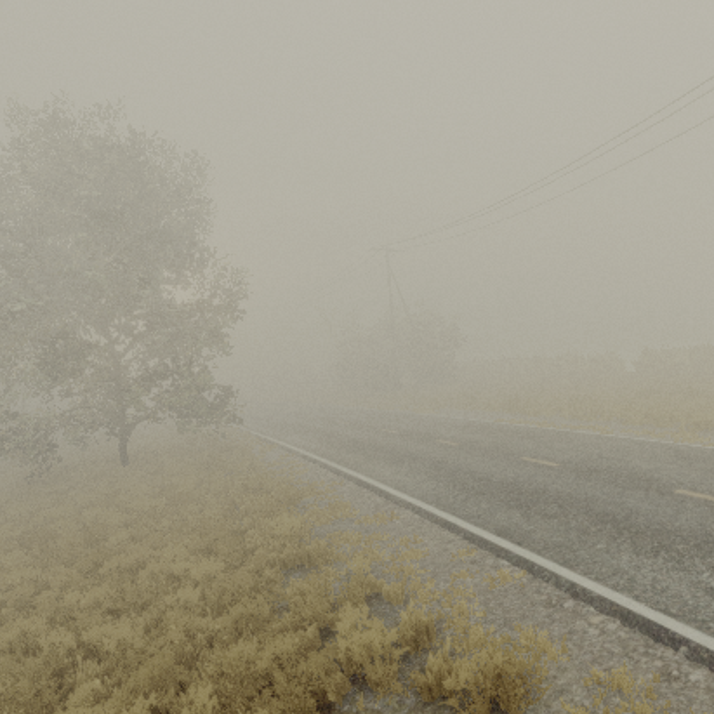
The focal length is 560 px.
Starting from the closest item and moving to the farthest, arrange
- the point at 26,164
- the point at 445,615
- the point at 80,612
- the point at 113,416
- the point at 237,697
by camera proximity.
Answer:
the point at 237,697 → the point at 445,615 → the point at 80,612 → the point at 26,164 → the point at 113,416

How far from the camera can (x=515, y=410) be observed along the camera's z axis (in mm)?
25018

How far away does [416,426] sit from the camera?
23.5m

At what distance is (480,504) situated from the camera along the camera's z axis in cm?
1142

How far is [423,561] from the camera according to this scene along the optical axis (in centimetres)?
949

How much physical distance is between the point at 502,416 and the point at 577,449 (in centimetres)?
978

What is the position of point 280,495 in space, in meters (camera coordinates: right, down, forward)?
(-1.88, 3.63, 14.66)

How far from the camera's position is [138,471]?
22.5m

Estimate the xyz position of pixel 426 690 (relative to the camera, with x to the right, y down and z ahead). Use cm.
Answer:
(76, 354, 576)

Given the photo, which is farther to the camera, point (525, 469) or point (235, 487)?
point (235, 487)

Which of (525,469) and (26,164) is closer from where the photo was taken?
(525,469)

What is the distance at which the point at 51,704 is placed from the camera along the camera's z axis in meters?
7.38

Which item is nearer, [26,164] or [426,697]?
[426,697]

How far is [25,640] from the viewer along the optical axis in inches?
343

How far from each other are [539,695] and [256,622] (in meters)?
4.01

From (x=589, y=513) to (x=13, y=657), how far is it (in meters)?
9.08

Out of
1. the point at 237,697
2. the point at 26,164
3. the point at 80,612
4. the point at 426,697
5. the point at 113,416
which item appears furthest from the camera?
the point at 113,416

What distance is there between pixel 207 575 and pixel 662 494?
332 inches

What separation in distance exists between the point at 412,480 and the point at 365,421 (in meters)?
13.3

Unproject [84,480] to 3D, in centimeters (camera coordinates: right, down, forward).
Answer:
(-1062, 497, 2359)

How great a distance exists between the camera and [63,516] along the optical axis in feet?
55.3

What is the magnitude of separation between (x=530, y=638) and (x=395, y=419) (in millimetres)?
20571

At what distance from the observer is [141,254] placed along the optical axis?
22.6 meters
